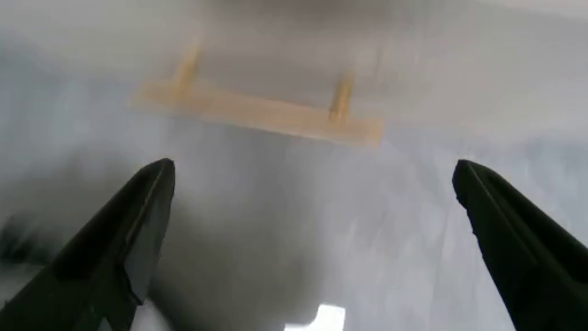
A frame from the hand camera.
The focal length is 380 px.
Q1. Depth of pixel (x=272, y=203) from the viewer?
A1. 59.8 cm or so.

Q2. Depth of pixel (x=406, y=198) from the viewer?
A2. 57.7 cm or so.

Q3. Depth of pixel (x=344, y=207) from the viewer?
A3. 58.5 cm or so.

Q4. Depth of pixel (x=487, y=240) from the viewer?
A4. 10.7 cm or so.

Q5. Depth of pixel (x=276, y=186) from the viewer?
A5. 59.5 cm or so.

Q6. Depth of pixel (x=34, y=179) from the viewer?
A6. 62.3 cm or so.

